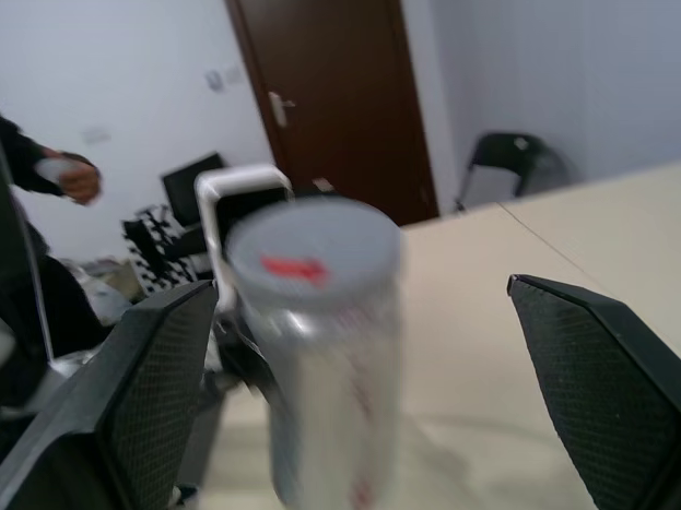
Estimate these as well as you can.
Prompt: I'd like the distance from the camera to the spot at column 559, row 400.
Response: 3.3 inches

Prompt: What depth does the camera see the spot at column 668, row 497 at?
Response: 2.4 inches

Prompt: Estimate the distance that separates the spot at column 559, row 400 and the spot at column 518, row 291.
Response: 1.1 inches

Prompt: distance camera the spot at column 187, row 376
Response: 3.2 inches

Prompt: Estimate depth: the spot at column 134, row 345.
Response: 2.6 inches

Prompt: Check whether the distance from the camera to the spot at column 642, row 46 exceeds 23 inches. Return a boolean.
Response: true

